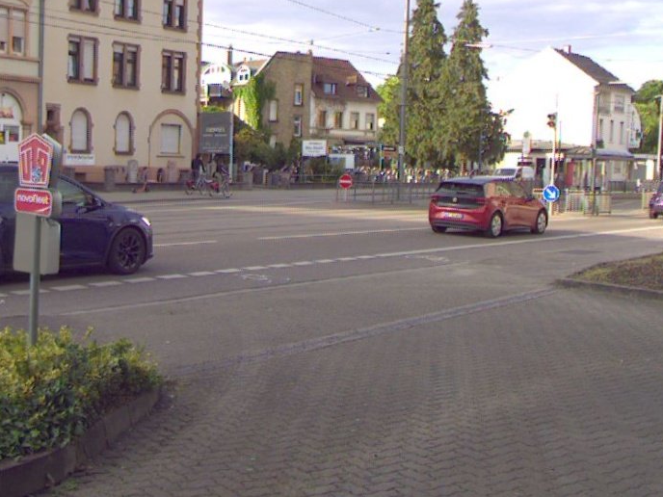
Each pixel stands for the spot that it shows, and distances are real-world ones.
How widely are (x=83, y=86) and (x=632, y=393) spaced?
41349 mm

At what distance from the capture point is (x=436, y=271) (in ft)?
53.1

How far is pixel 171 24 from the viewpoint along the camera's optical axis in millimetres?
50788

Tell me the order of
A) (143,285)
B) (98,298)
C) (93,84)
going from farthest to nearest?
(93,84) > (143,285) > (98,298)

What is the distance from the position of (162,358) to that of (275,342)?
1362 mm

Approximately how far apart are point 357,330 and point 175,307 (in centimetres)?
237

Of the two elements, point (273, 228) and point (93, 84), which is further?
point (93, 84)

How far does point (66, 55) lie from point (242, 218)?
22635 millimetres

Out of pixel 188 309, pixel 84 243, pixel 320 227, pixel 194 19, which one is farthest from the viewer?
pixel 194 19

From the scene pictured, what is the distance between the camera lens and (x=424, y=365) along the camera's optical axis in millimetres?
8381

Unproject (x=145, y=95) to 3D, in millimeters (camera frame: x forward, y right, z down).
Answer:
(49401, -9893, -7826)

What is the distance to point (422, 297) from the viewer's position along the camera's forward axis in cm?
1275

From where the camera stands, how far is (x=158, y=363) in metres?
8.03

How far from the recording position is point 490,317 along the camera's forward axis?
11098 mm

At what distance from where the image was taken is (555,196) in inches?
1528

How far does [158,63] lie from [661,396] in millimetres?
45531

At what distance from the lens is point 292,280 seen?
14.3 metres

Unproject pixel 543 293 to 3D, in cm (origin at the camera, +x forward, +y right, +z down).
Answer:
(1341, 273, 56)

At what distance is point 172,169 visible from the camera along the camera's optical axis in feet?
170

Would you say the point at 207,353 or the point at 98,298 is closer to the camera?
the point at 207,353

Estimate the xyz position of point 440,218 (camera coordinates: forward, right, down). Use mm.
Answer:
(25428, 2701, -761)

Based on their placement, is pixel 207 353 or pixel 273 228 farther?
pixel 273 228

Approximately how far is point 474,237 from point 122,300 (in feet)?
42.7
